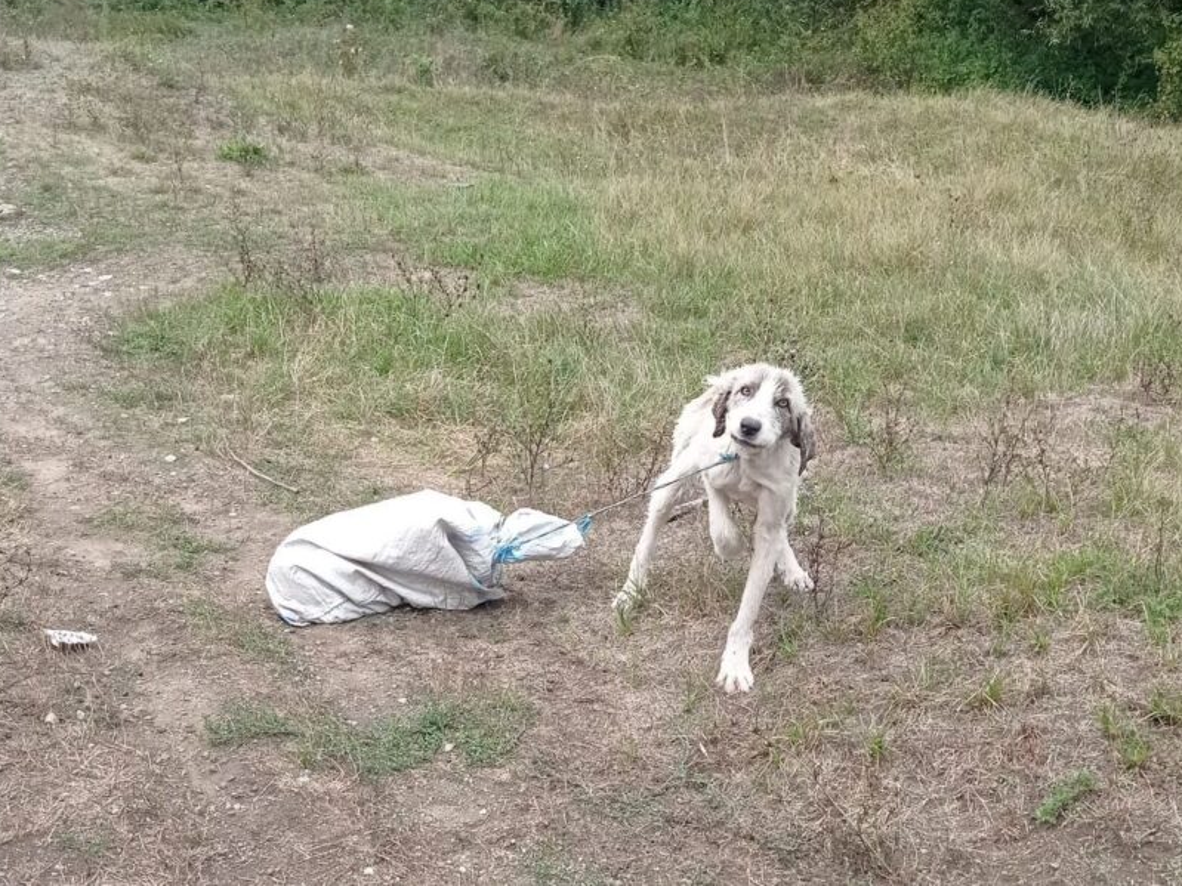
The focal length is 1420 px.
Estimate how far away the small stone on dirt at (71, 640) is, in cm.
402.0
